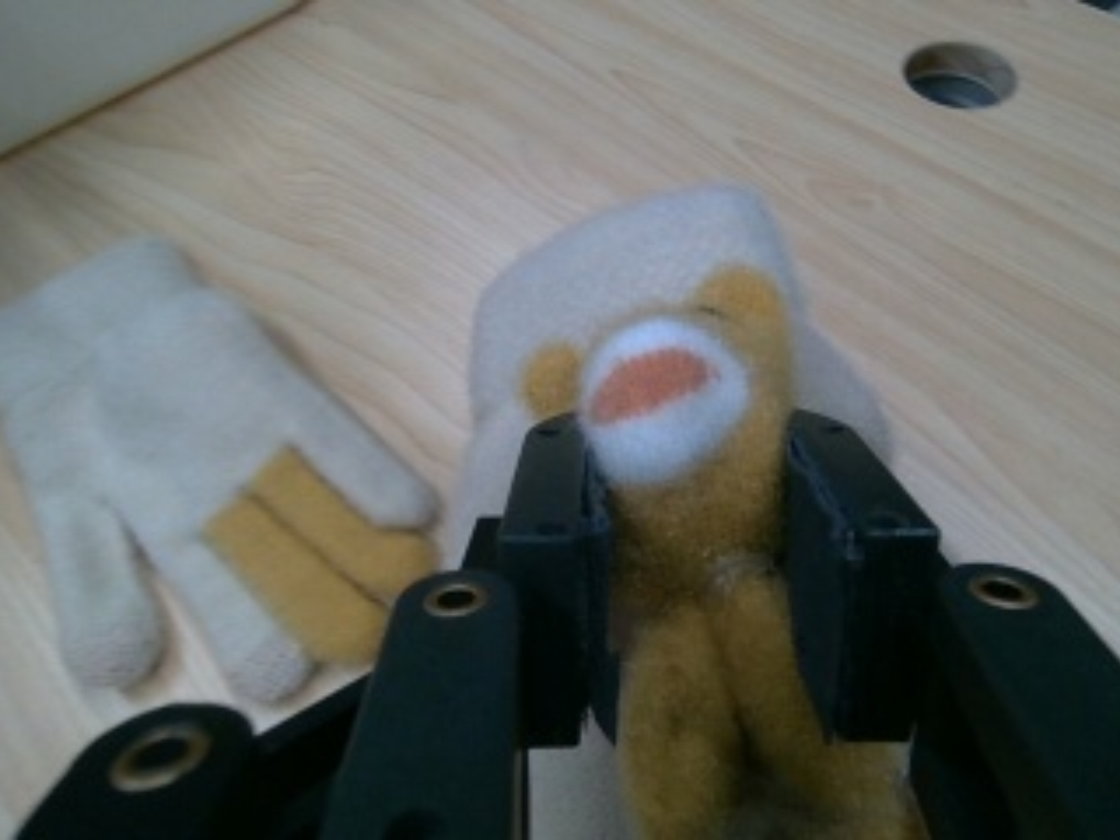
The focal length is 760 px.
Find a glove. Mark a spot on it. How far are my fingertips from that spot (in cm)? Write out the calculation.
Where the fingertips would meet: at (682, 464), depth ≈ 11.2 cm
Glove: at (197, 463), depth ≈ 23.4 cm
Forward = object depth − fingertip depth = 23.4 − 11.2 = 12.2 cm
Right of the fingertips ≈ -14.0 cm
Down from the fingertips ≈ 0.7 cm
Distance = √(forward² + right² + down²) = √(12.2² + (-14.0)² + 0.7²) = 18.6 cm
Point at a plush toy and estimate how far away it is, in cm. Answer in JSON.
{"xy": [677, 348], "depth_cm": 9.1}
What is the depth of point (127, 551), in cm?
23.3
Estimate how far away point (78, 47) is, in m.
0.340
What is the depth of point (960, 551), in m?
0.228
